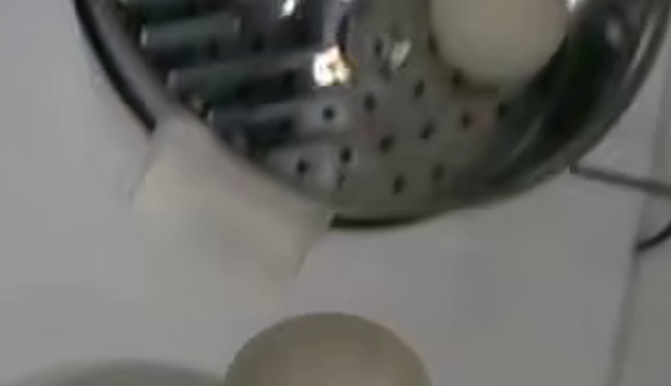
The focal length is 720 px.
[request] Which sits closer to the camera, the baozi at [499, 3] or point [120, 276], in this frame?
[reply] the baozi at [499, 3]
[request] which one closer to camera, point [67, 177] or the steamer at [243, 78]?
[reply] the steamer at [243, 78]
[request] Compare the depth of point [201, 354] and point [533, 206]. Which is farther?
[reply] point [533, 206]
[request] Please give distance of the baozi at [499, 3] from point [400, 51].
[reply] 5.7 cm
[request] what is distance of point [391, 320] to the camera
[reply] 53.7 cm
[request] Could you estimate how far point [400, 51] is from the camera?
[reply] 40.3 cm
